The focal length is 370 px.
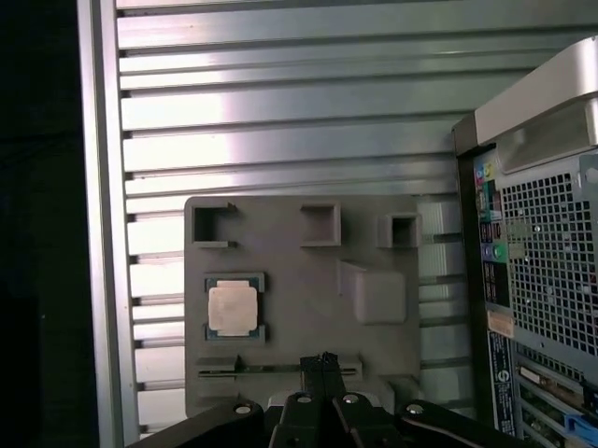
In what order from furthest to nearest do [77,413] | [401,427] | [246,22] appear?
[77,413] → [246,22] → [401,427]

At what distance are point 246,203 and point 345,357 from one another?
16.8 cm

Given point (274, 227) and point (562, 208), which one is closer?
point (562, 208)

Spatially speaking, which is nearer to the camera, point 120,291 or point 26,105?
point 120,291

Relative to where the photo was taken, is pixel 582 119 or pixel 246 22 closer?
pixel 582 119

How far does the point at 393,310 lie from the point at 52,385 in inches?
52.71

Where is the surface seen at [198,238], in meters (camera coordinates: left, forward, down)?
(0.084, 0.315, 0.009)

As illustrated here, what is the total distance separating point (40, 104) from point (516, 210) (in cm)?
139.0

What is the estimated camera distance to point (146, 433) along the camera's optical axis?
344mm

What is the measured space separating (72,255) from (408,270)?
1.168 meters

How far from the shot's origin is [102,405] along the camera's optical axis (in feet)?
1.127

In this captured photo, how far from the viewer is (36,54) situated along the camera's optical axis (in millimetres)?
1182

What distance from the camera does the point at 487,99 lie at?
361mm

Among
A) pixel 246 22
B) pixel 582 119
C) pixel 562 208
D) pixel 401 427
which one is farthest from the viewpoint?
pixel 246 22

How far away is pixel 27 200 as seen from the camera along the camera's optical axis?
46.42 inches

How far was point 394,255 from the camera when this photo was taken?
348 mm

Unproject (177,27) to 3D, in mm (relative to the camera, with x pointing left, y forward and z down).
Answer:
(116, 358, -195)

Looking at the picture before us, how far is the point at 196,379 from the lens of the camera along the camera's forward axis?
34.0 cm

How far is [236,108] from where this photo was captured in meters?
0.356

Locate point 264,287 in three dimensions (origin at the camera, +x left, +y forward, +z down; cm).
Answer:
(3.0, 34.4, 5.5)

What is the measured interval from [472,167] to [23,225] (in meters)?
1.334

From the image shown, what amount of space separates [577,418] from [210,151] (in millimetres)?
346

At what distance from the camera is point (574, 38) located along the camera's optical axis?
14.35 inches
